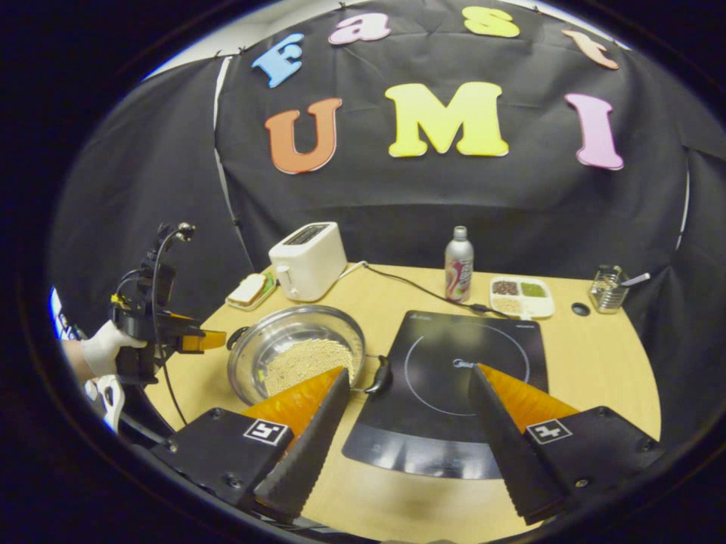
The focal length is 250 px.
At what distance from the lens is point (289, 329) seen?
1.600 ft

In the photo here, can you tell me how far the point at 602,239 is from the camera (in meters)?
0.471

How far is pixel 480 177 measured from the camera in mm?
573

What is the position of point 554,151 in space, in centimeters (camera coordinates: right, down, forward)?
(49.9, -39.2, 43.0)

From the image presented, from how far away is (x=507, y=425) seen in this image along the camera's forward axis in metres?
0.068

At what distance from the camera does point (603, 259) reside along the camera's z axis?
495mm

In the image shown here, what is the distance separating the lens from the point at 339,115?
2.069ft

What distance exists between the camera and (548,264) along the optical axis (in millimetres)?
607

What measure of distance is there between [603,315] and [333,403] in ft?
2.057

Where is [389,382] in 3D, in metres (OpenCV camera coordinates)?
(0.035, 0.200, 0.350)

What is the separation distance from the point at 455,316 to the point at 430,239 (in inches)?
14.14

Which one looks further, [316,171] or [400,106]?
[316,171]

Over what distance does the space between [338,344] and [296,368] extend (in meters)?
0.101

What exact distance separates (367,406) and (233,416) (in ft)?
0.983

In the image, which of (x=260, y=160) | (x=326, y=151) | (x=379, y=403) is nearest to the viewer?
(x=379, y=403)

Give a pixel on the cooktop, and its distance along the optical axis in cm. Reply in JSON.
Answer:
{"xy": [451, 378], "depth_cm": 32.1}

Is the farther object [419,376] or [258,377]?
[258,377]

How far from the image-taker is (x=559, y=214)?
0.516 metres
